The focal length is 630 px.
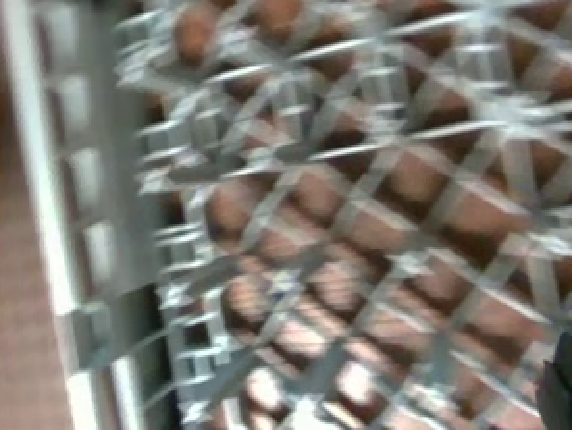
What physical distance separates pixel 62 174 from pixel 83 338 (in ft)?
0.266

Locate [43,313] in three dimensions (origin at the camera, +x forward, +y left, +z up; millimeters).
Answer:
(409, 162, -65)

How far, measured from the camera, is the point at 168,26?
14.13 inches

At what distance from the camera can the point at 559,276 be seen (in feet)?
1.058

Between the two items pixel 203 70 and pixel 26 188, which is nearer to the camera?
pixel 203 70

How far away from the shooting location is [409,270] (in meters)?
0.344

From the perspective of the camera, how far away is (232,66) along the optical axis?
1.155 feet

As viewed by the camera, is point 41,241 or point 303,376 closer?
point 303,376

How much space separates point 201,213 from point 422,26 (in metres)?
0.160

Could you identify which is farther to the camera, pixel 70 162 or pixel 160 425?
pixel 160 425

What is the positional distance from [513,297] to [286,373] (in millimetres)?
131

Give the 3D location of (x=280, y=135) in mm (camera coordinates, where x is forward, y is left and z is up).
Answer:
(348, 4, 44)

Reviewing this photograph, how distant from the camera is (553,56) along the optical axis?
30.9 centimetres

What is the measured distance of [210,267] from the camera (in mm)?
369

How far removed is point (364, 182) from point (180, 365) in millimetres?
153

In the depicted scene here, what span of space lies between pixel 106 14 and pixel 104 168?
0.317ft

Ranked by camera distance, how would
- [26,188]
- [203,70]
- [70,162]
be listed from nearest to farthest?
1. [70,162]
2. [203,70]
3. [26,188]

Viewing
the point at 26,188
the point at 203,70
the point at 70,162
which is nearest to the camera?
the point at 70,162

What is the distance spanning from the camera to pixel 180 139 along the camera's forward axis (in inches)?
14.33

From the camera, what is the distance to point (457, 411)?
34.8 cm

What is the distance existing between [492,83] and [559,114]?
34 mm

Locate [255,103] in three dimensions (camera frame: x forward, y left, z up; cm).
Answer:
(34.8, 1.8, 6.3)

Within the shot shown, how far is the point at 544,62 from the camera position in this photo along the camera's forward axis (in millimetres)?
311
